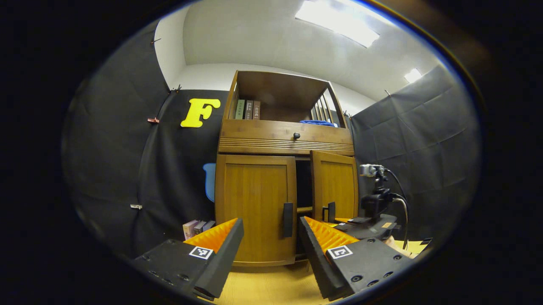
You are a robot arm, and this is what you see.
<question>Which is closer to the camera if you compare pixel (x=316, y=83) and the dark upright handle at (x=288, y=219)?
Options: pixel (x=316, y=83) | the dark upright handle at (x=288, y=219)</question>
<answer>the dark upright handle at (x=288, y=219)</answer>
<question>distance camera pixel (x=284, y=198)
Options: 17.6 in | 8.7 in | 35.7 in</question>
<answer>17.6 in</answer>
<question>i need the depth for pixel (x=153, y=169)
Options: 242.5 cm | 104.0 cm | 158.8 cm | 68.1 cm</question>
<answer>68.1 cm</answer>
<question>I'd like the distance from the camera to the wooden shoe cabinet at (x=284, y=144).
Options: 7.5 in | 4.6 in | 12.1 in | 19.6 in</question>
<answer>19.6 in</answer>
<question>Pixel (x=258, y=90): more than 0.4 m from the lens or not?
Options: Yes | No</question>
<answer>Yes</answer>
